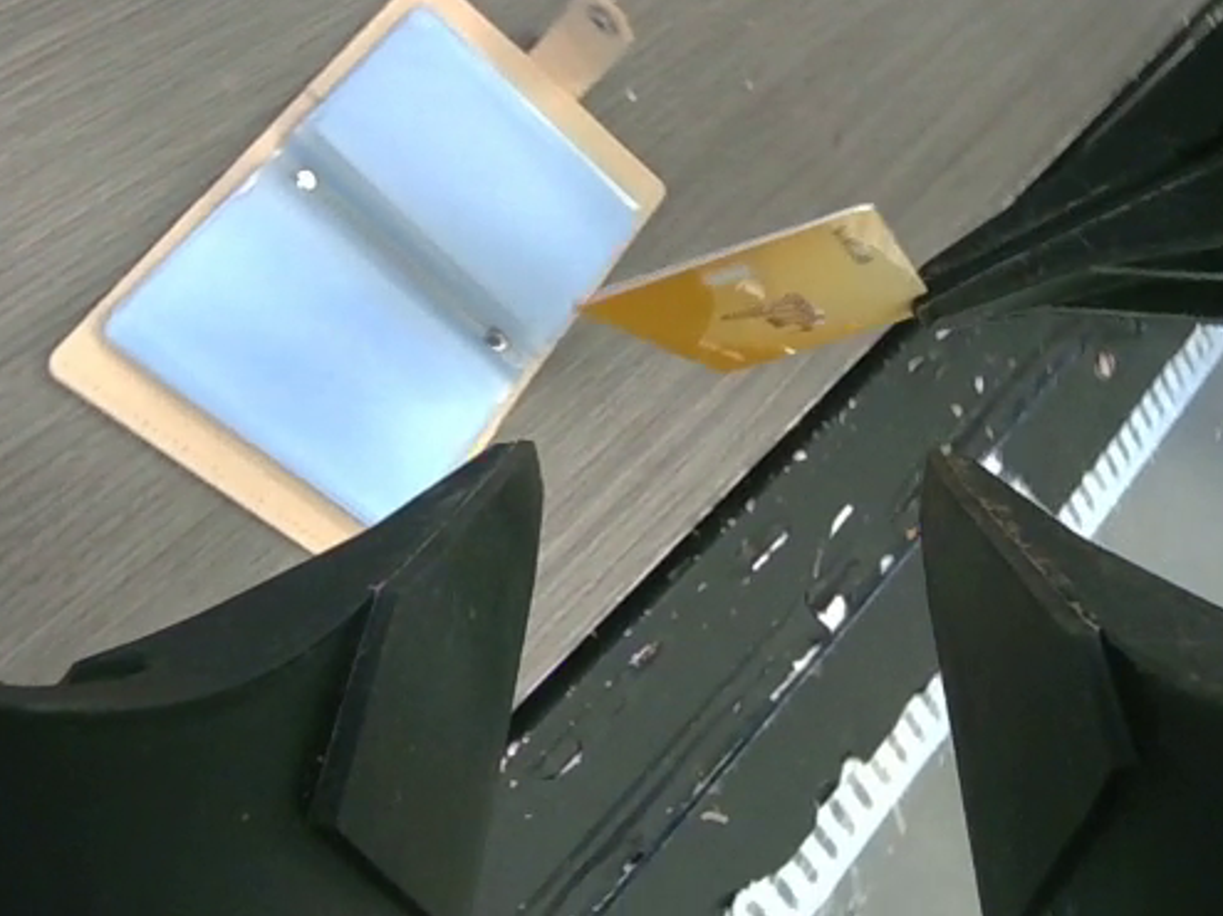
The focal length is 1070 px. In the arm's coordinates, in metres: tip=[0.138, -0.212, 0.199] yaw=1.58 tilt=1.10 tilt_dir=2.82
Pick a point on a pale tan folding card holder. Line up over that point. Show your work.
Pale tan folding card holder: at (303, 181)
Spot straight below the gripper: (386, 464)
Offset right in the image ≈ -0.025 m
Offset up in the image ≈ 0.078 m
Image right, in the arm's axes = (cos(yaw), sin(yaw)) = (cos(1.58), sin(1.58)) = (-0.009, 1.000)
Image up, in the arm's axes = (-sin(yaw), cos(yaw)) = (-1.000, -0.009)
Move = offset right * image right + offset up * image up = -0.025 * (-0.009, 1.000) + 0.078 * (-1.000, -0.009) = (-0.078, -0.026) m
New position = tip + move = (0.138, -0.212) + (-0.078, -0.026) = (0.060, -0.238) m
Distance to move = sqrt((-0.078)^2 + (-0.026)^2) = 0.082 m
Lined up before the move (within 0.02 m)? 0.082 >= 0.02, so no
